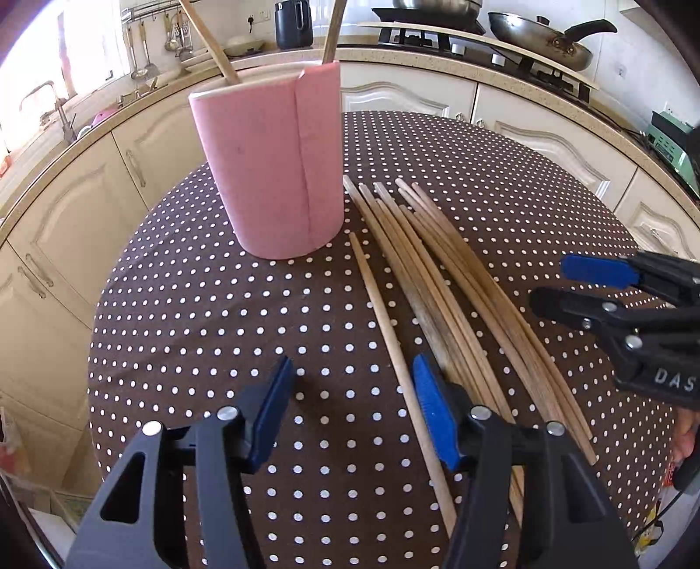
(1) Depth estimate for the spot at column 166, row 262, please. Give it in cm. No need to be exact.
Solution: 17 cm
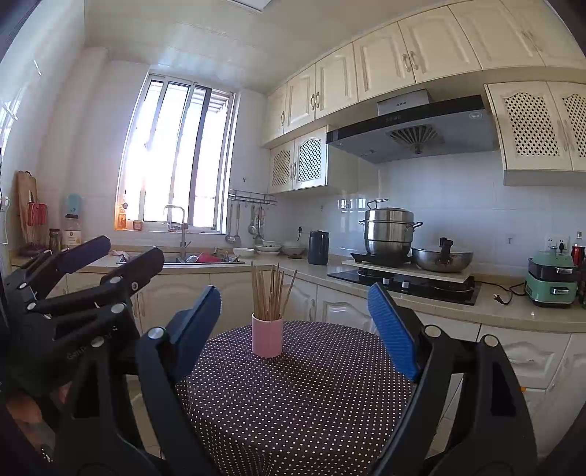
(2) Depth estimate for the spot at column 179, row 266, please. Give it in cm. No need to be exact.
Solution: 113 cm
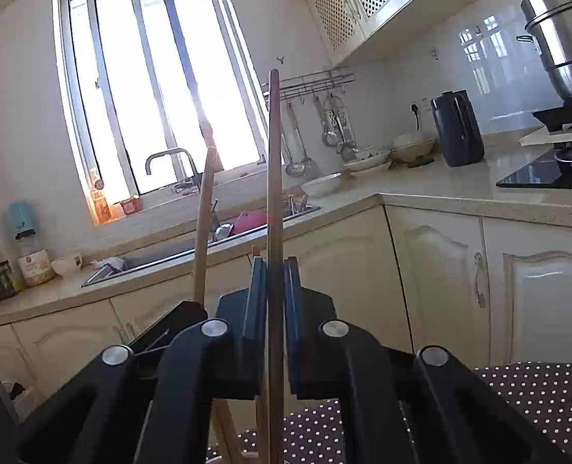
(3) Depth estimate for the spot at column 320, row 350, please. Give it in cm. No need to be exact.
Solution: 8 cm
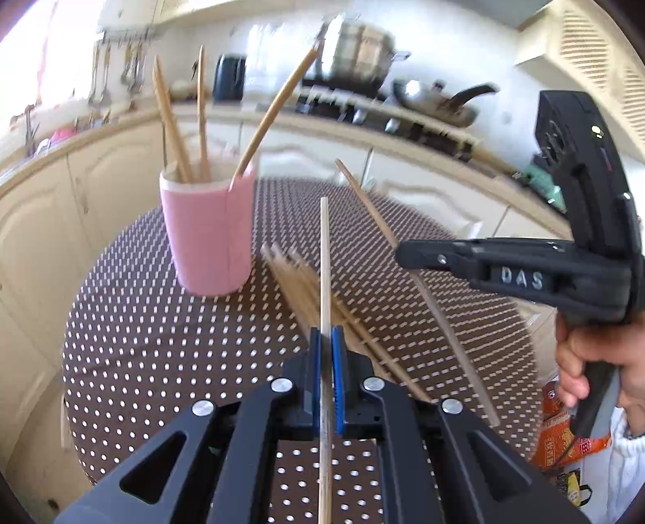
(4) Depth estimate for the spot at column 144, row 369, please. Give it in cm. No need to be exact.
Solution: 15 cm
